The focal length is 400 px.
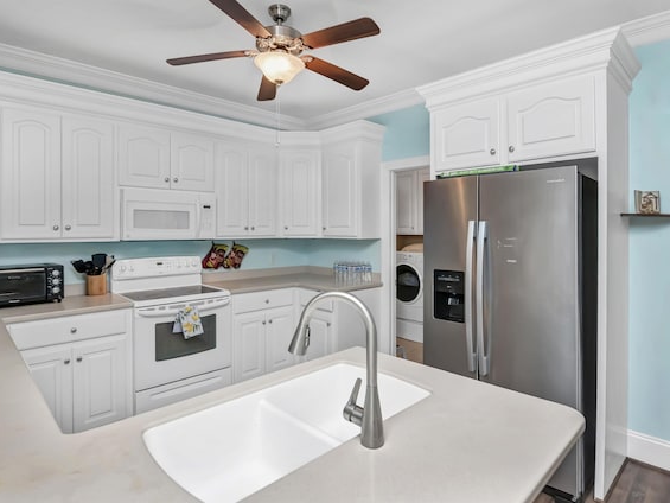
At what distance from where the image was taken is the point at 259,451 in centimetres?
118

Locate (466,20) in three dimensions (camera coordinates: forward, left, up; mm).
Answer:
(2248, -745, 1305)

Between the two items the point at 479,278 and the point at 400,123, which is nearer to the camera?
the point at 479,278

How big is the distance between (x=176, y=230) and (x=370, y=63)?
1.95m

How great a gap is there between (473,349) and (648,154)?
153 centimetres

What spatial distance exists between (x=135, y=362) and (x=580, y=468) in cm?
265

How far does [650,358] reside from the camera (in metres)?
2.34

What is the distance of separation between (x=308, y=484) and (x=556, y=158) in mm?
2125

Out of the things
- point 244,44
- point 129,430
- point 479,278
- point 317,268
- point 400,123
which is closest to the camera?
point 129,430

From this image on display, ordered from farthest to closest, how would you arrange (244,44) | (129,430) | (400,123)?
1. (400,123)
2. (244,44)
3. (129,430)

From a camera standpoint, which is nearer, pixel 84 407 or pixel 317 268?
pixel 84 407

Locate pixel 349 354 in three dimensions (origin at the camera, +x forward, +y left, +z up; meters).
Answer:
(1.66, -0.06, -0.43)

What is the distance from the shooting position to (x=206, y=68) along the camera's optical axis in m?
2.92

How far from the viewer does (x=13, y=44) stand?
254 centimetres

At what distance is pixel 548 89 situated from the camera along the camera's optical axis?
7.16ft

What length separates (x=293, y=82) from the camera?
3.17 metres

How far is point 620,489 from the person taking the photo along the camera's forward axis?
7.08 feet

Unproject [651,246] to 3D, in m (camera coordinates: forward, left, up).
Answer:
(2.32, -1.86, 0.03)

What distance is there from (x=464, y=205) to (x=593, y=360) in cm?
103

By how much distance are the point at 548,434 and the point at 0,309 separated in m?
2.97

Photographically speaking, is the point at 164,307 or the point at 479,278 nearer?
the point at 479,278

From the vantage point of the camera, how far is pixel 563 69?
6.89 ft

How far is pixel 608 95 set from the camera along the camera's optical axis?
6.67 ft
